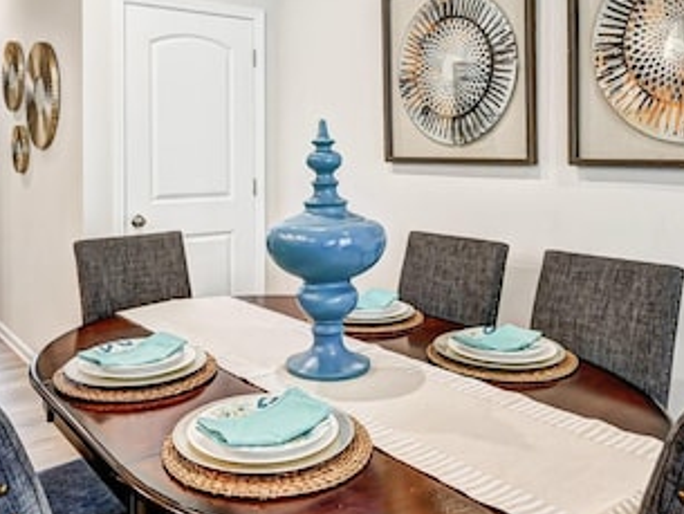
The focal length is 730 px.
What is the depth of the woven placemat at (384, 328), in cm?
213.5
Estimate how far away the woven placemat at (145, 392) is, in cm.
159.7
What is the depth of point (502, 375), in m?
1.716
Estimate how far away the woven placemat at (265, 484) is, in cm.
118.5
